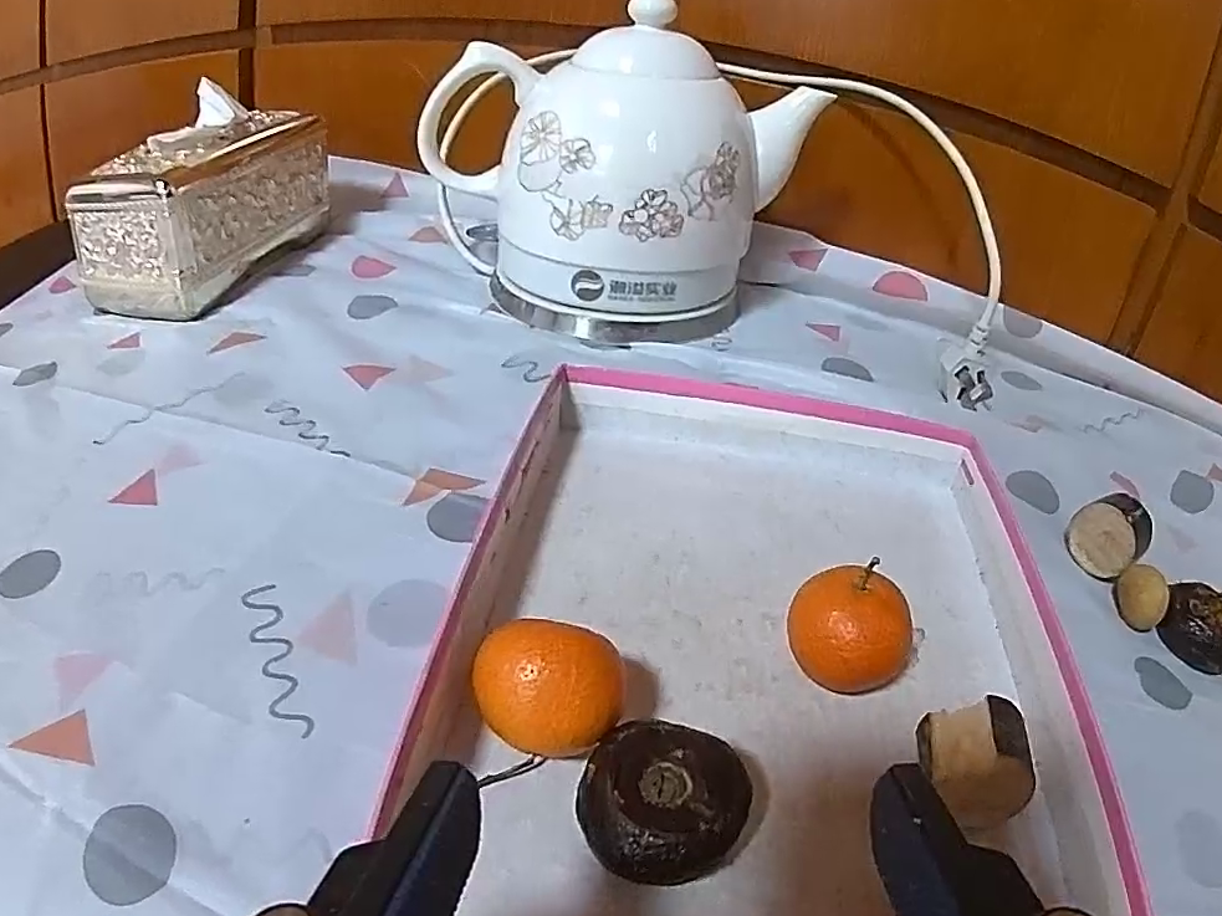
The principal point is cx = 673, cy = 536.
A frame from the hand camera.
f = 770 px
Where is the white kettle located with respect to the camera? Answer as x, y, z in mm, with axes x right, y down, z forward.
=> (-20, -197, 350)
